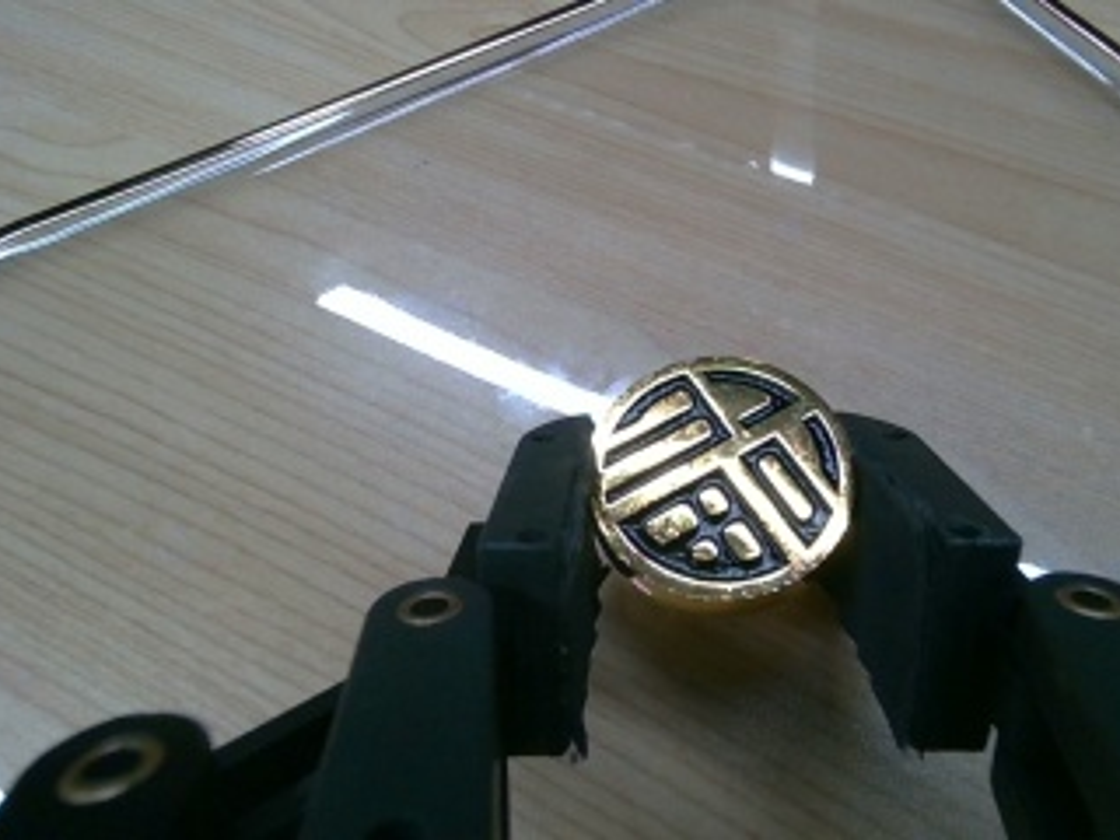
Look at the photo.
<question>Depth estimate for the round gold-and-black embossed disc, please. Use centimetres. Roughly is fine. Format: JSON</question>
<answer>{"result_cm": 8}</answer>
